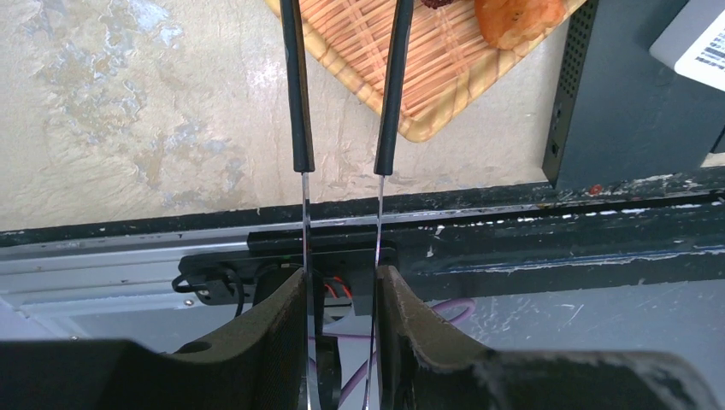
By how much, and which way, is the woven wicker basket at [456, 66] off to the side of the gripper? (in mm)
My estimate is 56 mm right.
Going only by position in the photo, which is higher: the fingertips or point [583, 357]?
In the photo, the fingertips appear higher than point [583, 357].
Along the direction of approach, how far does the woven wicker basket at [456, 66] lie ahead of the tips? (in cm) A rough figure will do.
Estimated 11 cm.
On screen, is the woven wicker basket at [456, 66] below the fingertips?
No.
